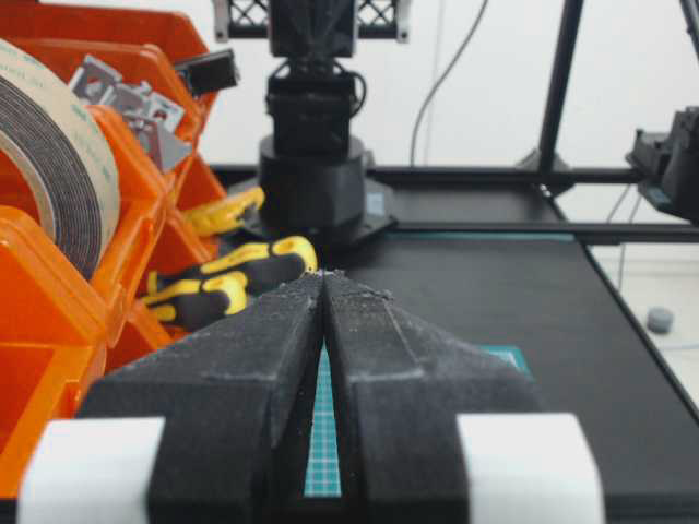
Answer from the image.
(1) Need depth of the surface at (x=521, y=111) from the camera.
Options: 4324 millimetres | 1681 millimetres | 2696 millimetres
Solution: 1681 millimetres
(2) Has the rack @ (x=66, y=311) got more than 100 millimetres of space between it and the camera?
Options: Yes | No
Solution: Yes
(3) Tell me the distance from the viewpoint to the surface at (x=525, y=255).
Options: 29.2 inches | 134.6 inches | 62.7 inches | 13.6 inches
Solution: 29.2 inches
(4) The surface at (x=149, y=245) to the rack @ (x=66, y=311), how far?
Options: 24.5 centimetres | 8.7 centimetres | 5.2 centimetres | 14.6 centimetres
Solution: 8.7 centimetres
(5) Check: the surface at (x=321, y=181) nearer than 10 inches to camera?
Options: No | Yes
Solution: No
